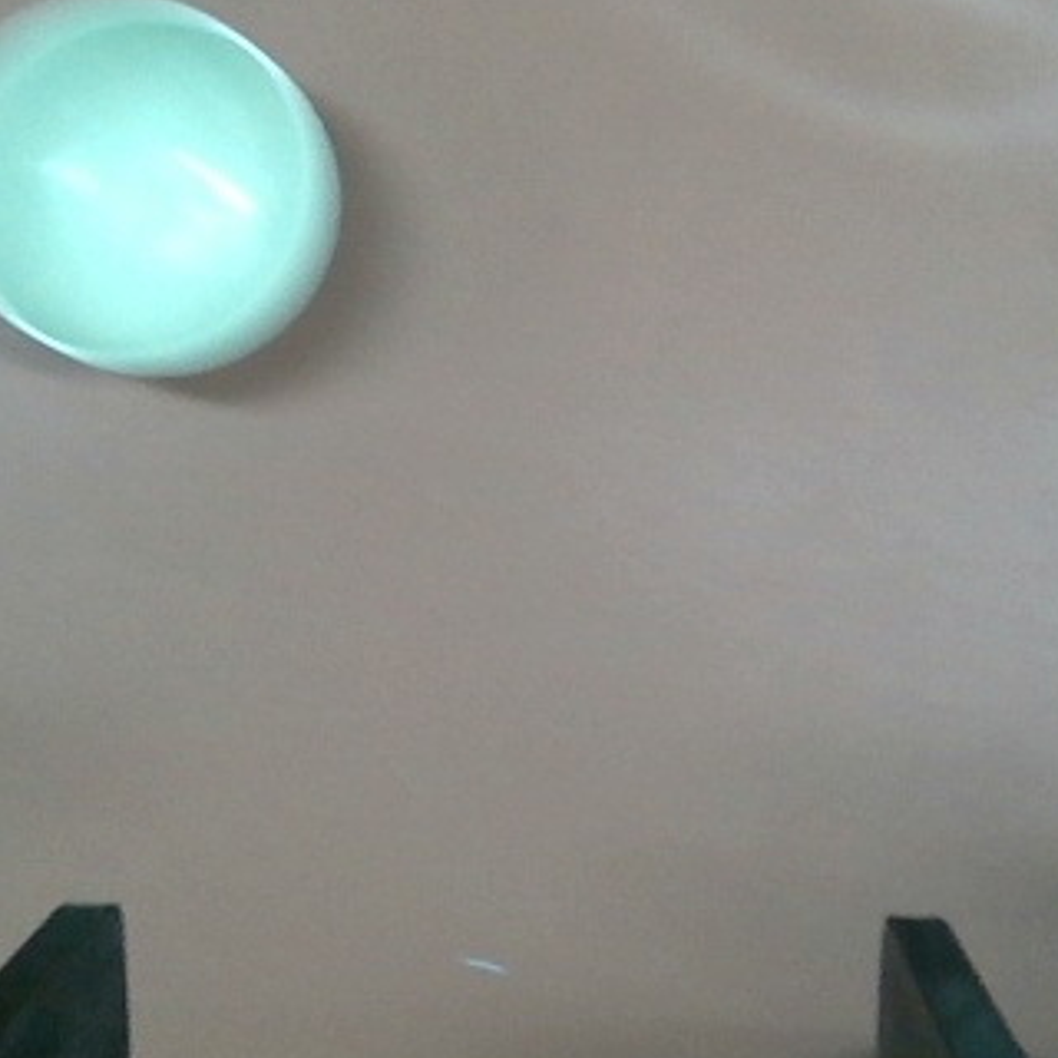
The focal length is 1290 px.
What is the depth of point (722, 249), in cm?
55.3
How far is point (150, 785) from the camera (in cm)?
51.5
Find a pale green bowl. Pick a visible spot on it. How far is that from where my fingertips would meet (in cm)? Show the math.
Where the fingertips would meet: at (505, 985), depth ≈ 16.4 cm
Pale green bowl: at (130, 170), depth ≈ 50.6 cm
Ahead = object depth - fingertip depth = 50.6 - 16.4 = 34.2 cm
Right of the fingertips ≈ -17.0 cm
Down from the fingertips ≈ -19.3 cm
Total distance = √(ahead² + right² + down²) = √(34.2² + (-17.0)² + (-19.3)²) = 42.8 cm
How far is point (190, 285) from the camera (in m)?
0.507
